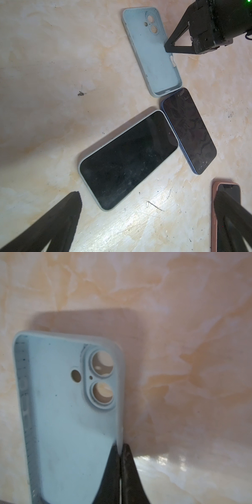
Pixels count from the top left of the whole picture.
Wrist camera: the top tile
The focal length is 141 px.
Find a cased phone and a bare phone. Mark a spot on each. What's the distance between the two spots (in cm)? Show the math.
Cased phone: pixel (128, 158), depth ≈ 20.4 cm
Bare phone: pixel (189, 132), depth ≈ 26.3 cm
Gap in the image plane ≈ 11.1 cm
Depth gap = 26.3 − 20.4 = 5.9 cm
Total distance = √(gap in the image plane² + depth gap²) = √(11.1² + 5.9²) = 12.6 cm
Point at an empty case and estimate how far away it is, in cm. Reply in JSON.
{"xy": [152, 55], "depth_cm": 26.1}
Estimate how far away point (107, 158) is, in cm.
19.1
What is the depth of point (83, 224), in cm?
17.5
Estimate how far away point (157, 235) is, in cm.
21.6
